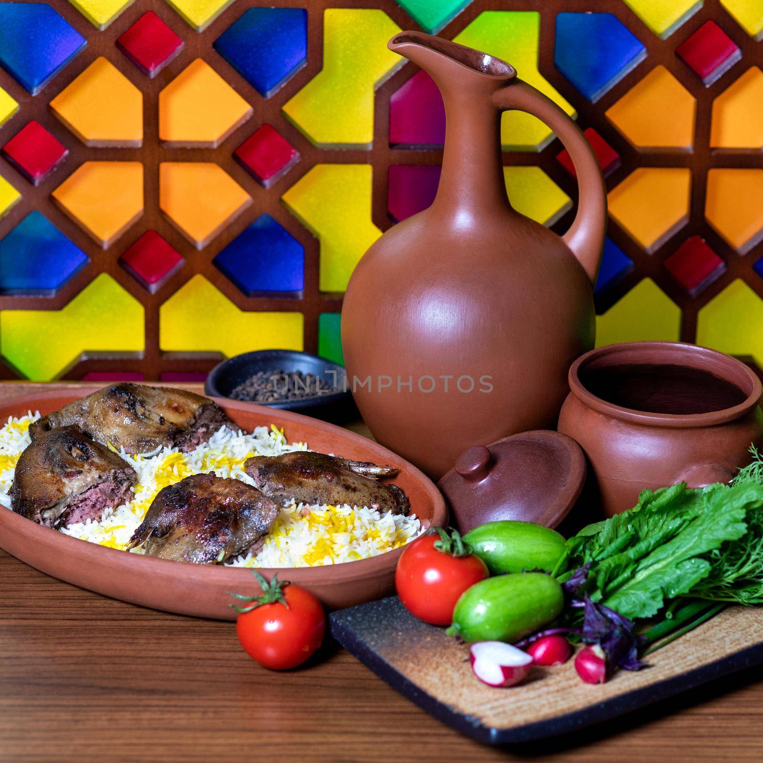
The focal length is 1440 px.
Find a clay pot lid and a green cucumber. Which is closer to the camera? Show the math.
Clay pot lid: at (515, 480), depth ≈ 86.9 cm
Green cucumber: at (507, 607), depth ≈ 73.9 cm
Depths: 73.9 < 86.9
Closer to the camera: green cucumber
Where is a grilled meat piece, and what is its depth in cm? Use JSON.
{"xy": [140, 417], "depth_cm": 93.9}
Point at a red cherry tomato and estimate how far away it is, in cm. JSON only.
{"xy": [437, 575], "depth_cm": 76.4}
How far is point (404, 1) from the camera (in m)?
1.09
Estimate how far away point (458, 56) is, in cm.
92.2
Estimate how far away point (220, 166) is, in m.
1.11
